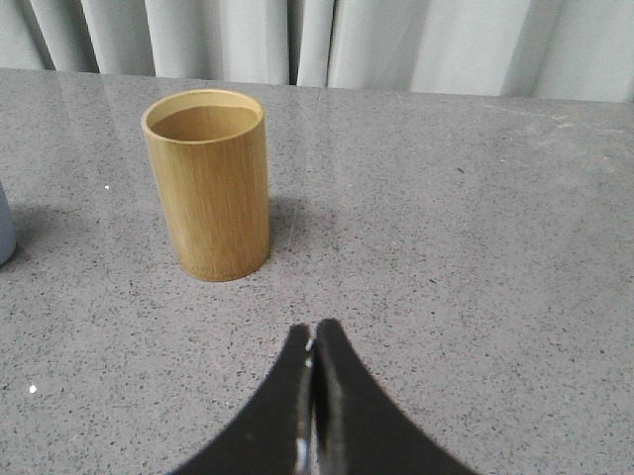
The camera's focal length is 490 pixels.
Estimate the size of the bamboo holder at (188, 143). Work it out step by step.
True span ≈ 14.5 cm
Opposite edges: (201, 89), (212, 280)
Span in the image = √((212 − 201)² + (280 − 89)²) = 191 px
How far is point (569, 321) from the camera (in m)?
0.367
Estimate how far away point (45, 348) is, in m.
0.338
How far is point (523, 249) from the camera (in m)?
0.428
